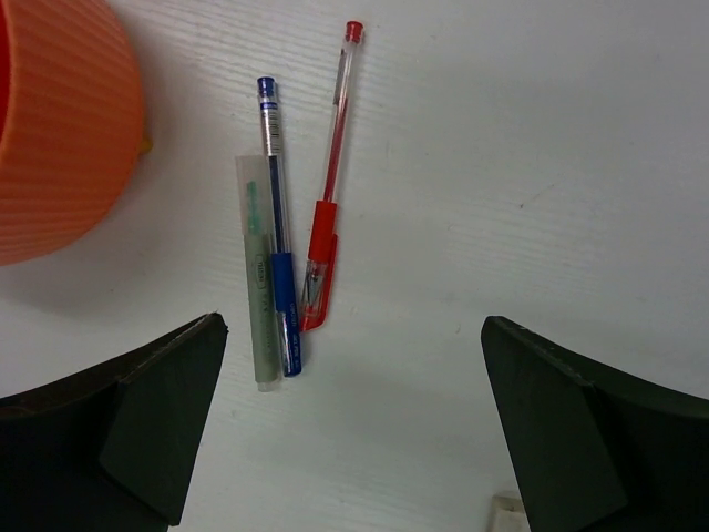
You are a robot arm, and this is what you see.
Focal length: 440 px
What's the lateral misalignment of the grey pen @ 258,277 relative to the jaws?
Roughly 4.6 centimetres left.
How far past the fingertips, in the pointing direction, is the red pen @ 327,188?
8.5 centimetres ahead.
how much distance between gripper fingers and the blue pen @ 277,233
The fingertips are 8.5 centimetres from the blue pen @ 277,233.
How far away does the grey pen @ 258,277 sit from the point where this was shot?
About 21.8 centimetres.
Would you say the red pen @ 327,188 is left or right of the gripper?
Left.
